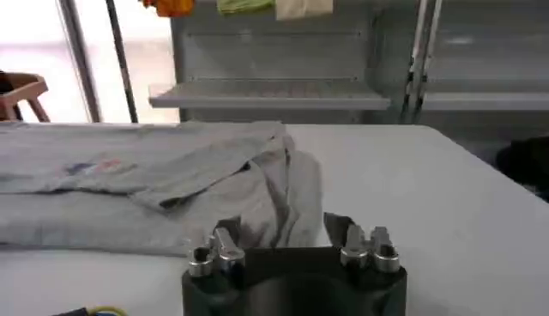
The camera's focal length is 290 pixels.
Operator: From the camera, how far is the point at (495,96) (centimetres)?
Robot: It's 107.7 centimetres away.
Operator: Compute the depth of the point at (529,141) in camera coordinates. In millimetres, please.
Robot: I'd estimate 1175 millimetres.
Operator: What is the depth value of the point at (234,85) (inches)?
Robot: Roughly 49.5 inches from the viewpoint.
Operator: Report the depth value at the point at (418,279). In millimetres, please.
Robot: Depth: 200 millimetres.
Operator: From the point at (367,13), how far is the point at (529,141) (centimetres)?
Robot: It comes to 87.1 centimetres.
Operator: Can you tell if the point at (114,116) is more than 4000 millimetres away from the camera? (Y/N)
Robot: N
